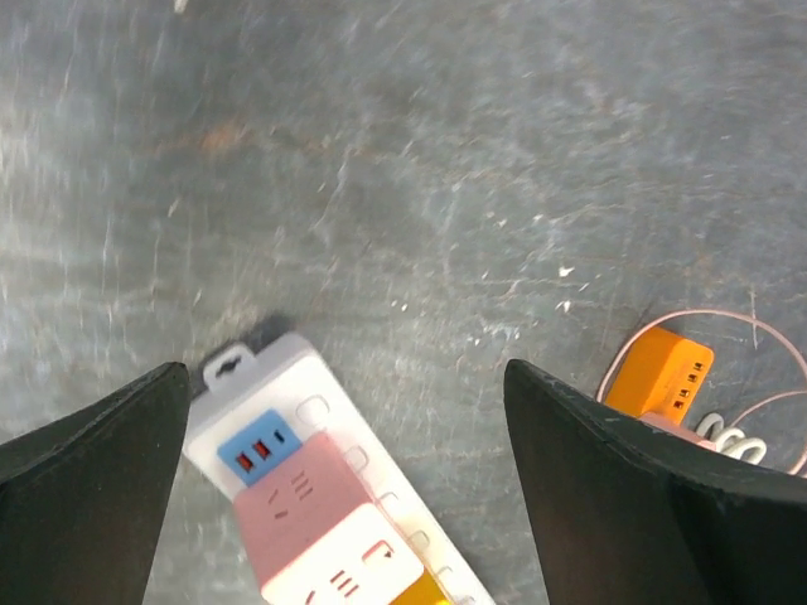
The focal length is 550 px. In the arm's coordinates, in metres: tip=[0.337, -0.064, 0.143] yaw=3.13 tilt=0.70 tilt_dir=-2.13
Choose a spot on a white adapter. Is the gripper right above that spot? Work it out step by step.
White adapter: at (278, 381)
Where the gripper would land: (237, 269)
Gap right in the image ≈ 0.010 m
Gap up in the image ≈ -0.050 m
Image right, in the arm's axes = (cos(yaw), sin(yaw)) = (cos(3.13), sin(3.13)) = (-1.000, 0.012)
Image up, in the arm's axes = (-sin(yaw), cos(yaw)) = (-0.012, -1.000)
Move = gap right × image right + gap up × image up = 0.010 × (-1.000, 0.012) + (-0.050) × (-0.012, -1.000) = (-0.009, 0.050) m
New position = tip + move = (0.337, -0.064) + (-0.009, 0.050) = (0.328, -0.014) m
Distance to move = √((-0.009)² + 0.050²) = 0.051 m
Lined up (within 0.02 m)? 0.051 ≥ 0.02, so no
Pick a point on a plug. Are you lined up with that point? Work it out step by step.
Plug: at (329, 553)
Where the gripper would land: (237, 269)
Gap right in the image ≈ 0.012 m
Gap up in the image ≈ -0.106 m
Image right, in the arm's axes = (cos(yaw), sin(yaw)) = (cos(3.13), sin(3.13)) = (-1.000, 0.012)
Image up, in the arm's axes = (-sin(yaw), cos(yaw)) = (-0.012, -1.000)
Move = gap right × image right + gap up × image up = 0.012 × (-1.000, 0.012) + (-0.106) × (-0.012, -1.000) = (-0.011, 0.106) m
New position = tip + move = (0.337, -0.064) + (-0.011, 0.106) = (0.326, 0.042) m
Distance to move = √((-0.011)² + 0.106²) = 0.107 m
Lined up (within 0.02 m)? 0.107 ≥ 0.02, so no
